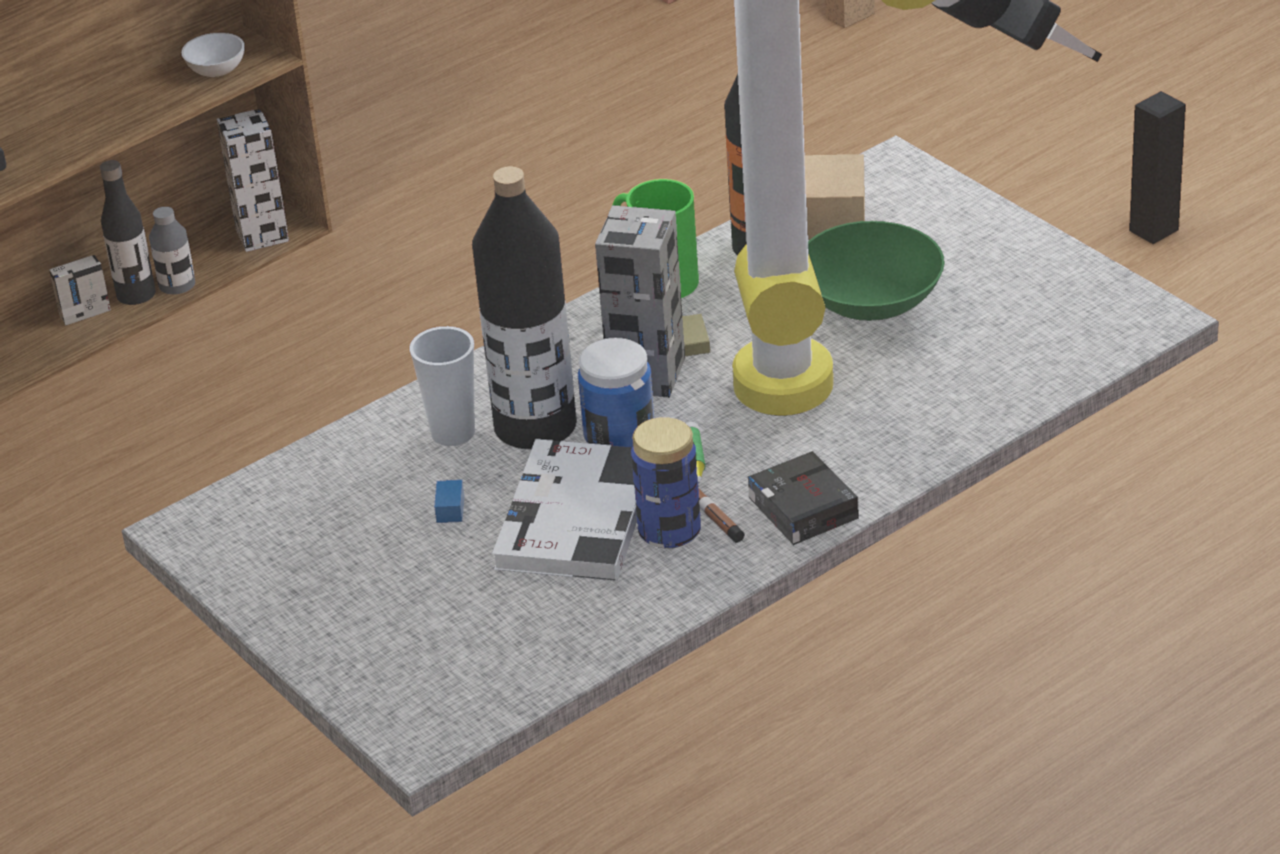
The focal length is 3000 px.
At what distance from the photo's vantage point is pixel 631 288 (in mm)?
3093

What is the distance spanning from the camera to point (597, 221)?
464.8 cm

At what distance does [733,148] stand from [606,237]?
10.51 inches

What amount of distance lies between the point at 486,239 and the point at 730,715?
989mm

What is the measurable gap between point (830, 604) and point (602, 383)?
0.955 meters

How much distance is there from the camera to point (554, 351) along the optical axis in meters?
3.054

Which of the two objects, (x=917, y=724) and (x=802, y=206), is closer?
(x=802, y=206)

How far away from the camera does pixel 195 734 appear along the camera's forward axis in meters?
3.795

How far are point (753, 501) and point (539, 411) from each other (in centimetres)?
24.4

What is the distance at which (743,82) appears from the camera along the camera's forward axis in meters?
2.922

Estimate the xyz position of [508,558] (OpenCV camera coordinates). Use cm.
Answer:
(-12.9, 12.9, 295.8)

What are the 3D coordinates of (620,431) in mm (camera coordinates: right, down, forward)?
(-20, 5, 3076)

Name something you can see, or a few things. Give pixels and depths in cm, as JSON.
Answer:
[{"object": "bottle", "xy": [523, 318], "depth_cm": 301.4}, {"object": "book", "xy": [570, 512], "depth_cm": 299.8}]

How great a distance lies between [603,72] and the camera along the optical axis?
4.995 m

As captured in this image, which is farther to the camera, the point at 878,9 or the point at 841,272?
the point at 878,9

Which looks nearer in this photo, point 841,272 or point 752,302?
point 752,302

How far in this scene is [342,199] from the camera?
474.3 centimetres

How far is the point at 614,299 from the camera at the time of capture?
310.7cm
